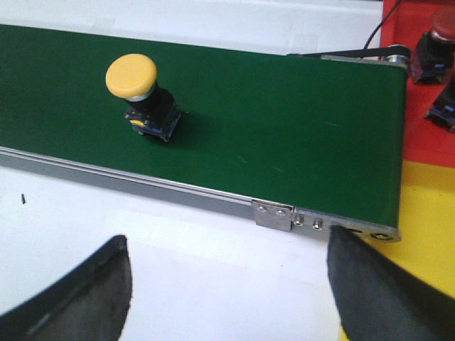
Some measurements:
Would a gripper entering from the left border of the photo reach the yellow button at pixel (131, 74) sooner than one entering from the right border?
Yes
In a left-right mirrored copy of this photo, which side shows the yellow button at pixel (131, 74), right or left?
Right
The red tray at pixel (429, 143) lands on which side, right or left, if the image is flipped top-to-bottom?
Right
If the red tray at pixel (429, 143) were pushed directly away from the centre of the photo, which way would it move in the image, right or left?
Right
